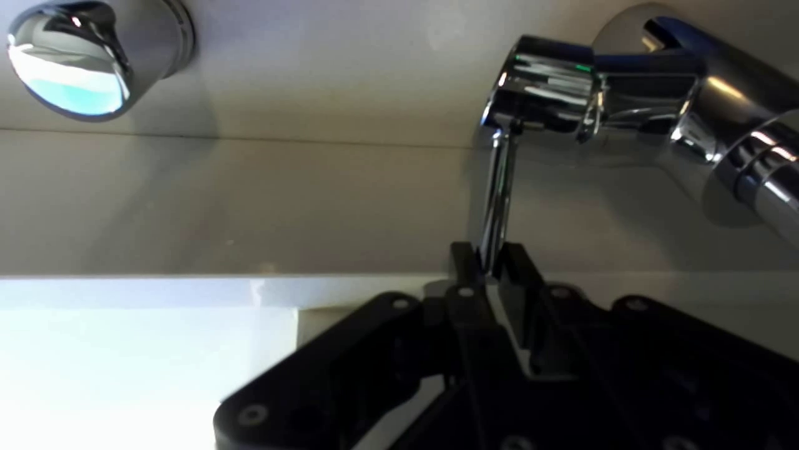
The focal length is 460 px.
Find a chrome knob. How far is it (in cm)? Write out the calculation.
Pixel: (72, 68)
Edges: (9, 60), (190, 60)
Apparent size = 190 - 9 = 181 px
Physical size: about 6.9 cm
Distance from the camera = focal length * physical size / apparent size = 460 * 6.9 / 181 = 17.5 cm
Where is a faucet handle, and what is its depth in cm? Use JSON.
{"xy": [497, 194], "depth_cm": 16.8}
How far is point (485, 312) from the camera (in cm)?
11.8
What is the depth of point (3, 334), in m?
0.22
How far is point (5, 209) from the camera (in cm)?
19.2
